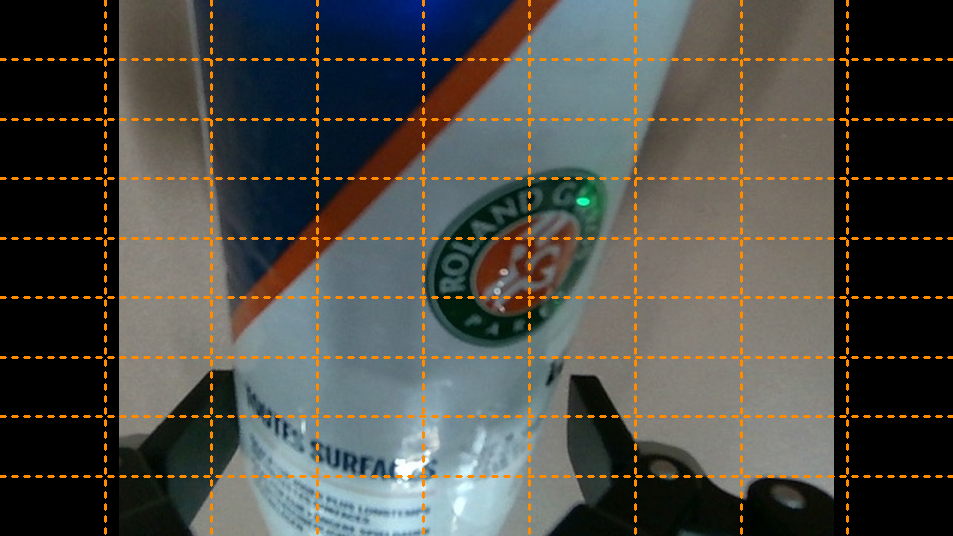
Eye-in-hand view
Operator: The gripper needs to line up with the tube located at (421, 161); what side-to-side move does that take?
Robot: 0.009 m right.
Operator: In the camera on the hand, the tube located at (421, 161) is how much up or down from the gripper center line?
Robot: 0.075 m up.
